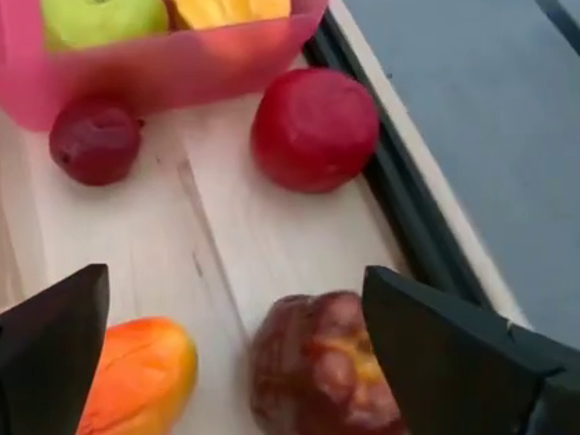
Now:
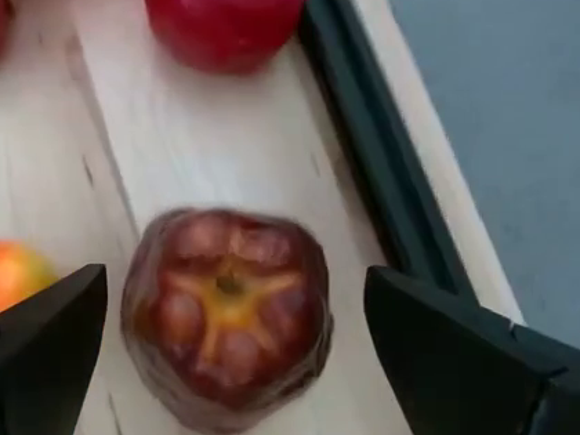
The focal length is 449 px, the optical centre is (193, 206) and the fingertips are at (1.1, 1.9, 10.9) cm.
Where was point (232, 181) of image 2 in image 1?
[317, 279]
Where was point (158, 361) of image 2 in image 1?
[303, 415]
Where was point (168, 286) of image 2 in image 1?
[322, 347]
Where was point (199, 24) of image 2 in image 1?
[301, 155]
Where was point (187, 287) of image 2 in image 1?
[338, 348]
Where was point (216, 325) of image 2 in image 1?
[363, 377]
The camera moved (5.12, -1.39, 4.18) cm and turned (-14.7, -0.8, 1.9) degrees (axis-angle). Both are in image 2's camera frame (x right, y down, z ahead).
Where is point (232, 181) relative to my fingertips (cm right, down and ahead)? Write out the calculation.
Match in image 1: (317, 279)
Lens distortion: small
Corrected for the turn = (317, 279) rotated by (14.7, 0.8, -1.9) degrees = (323, 159)
Shift in x = 323 - 232 = 91 px
Pixels from centre = 323 - 193 = 130 px
Depth = (focal length * move right - pixels from centre * move ahead) / shift = (449 * 5.12 - 130 * 4.18) / 91 = (2298.88 - 543.4) / 91 = 1755.48 / 91 = 19.3 cm
Right of the camera = (x - centre x) * depth / focal length = (232 - 193) * 19.3 / 449 = 1.7 cm
Down from the camera = (y - centre y) * depth / focal length = (181 - 206) * 19.3 / 449 = -1.1 cm
From the fingertips = (right, down, depth) - fingertips = (1.7, -1.1, 19.3) - (1.1, 1.9, 10.9) = (0.6, -3.0, 8.4) cm
Between the fingers? no
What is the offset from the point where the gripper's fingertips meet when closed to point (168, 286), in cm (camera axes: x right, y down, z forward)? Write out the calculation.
Match in image 1: (322, 347)
Lens distortion: small
Corrected for the turn = (322, 347) rotated by (14.7, 0.8, -1.9) degrees = (326, 224)
Shift in x = 326 - 168 = 158 px
Pixels from centre = 326 - 193 = 133 px
Depth = (focal length * move right - pixels from centre * move ahead) / shift = (449 * 5.12 - 133 * 4.18) / 158 = (2298.88 - 555.94) / 158 = 1742.94 / 158 = 11.0 cm
Right of the camera = (x - centre x) * depth / focal length = (168 - 193) * 11.0 / 449 = -0.6 cm
Down from the camera = (y - centre y) * depth / focal length = (286 - 206) * 11.0 / 449 = 2.0 cm
From the fingertips = (right, down, depth) - fingertips = (-0.6, 2.0, 11.0) - (1.1, 1.9, 10.9) = (-1.7, 0.1, 0.1) cm
Between the fingers? yes
